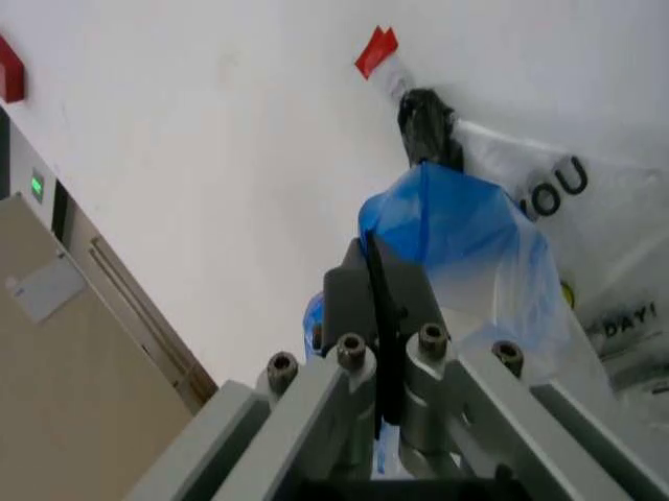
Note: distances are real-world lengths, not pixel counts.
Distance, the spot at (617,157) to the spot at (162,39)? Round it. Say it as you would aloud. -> Sixty-seven centimetres
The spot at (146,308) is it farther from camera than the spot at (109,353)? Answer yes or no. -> Yes
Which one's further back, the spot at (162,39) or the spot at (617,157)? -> The spot at (162,39)
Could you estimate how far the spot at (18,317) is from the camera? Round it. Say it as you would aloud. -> One hundred sixty-six centimetres
